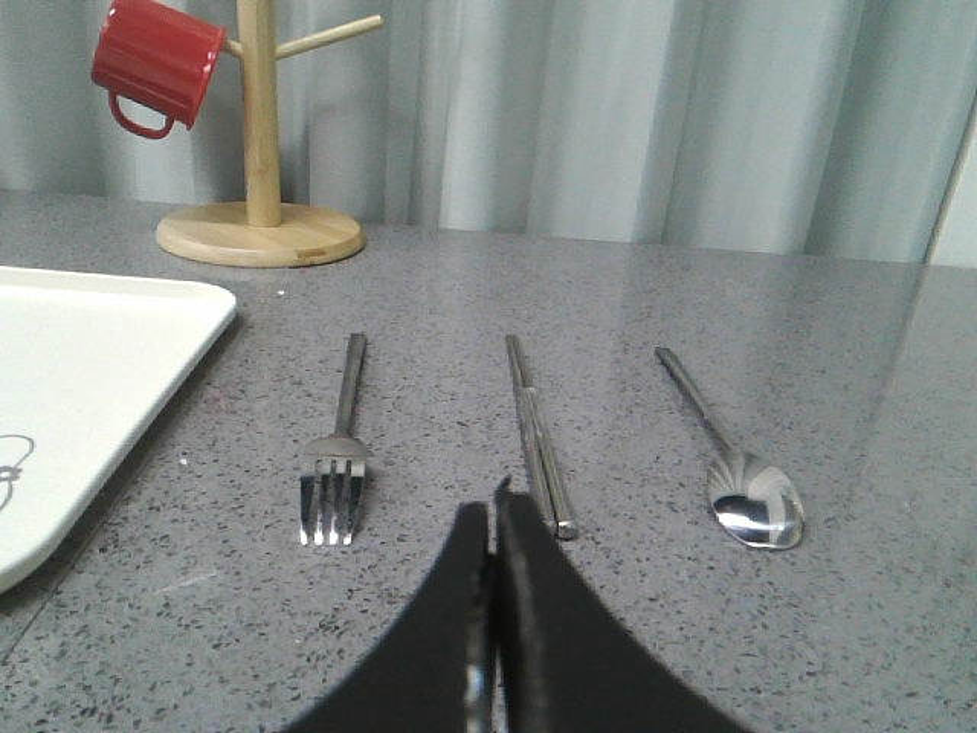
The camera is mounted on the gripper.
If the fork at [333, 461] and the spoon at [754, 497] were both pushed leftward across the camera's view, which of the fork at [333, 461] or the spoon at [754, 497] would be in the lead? The fork.
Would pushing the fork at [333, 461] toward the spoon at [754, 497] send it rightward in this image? Yes.
